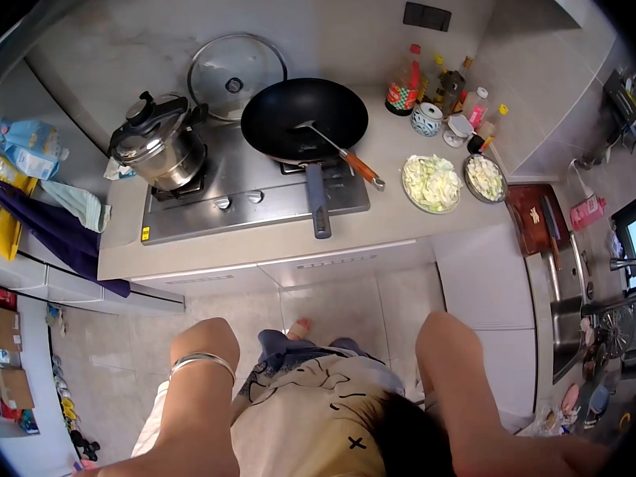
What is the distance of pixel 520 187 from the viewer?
0.692 meters

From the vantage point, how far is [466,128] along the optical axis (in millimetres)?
665

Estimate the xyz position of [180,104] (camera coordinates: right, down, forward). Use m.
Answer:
(-0.332, -0.329, 0.460)

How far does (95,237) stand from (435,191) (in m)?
1.185

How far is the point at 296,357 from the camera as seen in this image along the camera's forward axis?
18.03 inches

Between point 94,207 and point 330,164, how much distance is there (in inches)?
34.10

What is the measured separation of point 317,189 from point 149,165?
0.450 m

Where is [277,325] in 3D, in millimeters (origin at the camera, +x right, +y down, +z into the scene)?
(-243, 525, 1401)

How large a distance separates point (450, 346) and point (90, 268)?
99.8 centimetres

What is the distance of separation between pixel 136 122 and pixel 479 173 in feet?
3.290

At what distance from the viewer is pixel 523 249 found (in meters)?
0.626

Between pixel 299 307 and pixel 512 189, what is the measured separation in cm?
130.1

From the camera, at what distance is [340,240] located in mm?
664

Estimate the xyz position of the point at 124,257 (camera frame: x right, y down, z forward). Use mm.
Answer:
(-649, 63, 627)

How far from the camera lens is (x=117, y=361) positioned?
50.17 inches

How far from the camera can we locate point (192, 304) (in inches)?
55.58

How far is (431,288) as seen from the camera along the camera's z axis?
1491mm

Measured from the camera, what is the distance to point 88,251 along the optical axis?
1.862 ft

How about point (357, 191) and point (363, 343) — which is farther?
point (363, 343)

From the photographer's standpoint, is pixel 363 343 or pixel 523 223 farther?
pixel 363 343
